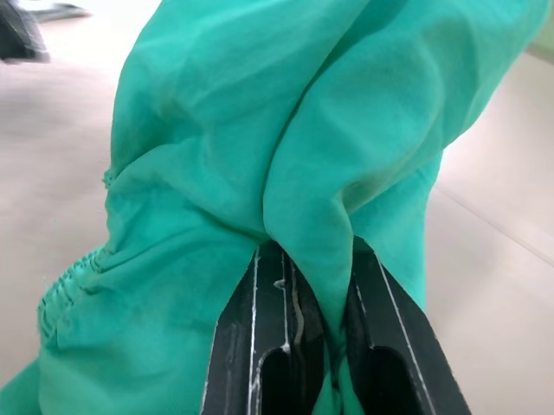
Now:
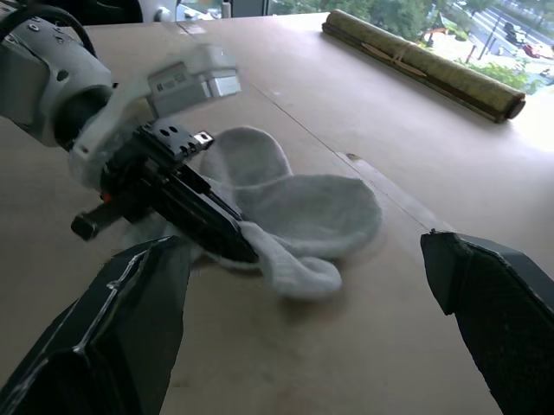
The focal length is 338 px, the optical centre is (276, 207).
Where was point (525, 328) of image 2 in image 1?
on the gripper
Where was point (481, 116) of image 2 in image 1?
out of view
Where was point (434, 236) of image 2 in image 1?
on the gripper
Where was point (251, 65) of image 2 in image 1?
out of view
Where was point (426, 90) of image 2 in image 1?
out of view
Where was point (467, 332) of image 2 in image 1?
on the gripper
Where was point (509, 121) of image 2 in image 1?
out of view
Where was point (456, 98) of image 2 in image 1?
out of view
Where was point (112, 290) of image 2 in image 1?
on the gripper
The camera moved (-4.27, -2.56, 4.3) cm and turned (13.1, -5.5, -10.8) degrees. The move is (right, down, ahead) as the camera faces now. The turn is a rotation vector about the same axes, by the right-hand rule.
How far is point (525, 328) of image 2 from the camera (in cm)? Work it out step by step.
In image 1: it moves with the camera, so can't triangulate
Depth ≈ 6.3 cm
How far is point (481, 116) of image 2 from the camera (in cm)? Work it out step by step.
In image 1: out of view, so can't triangulate
Depth ≈ 40.8 cm
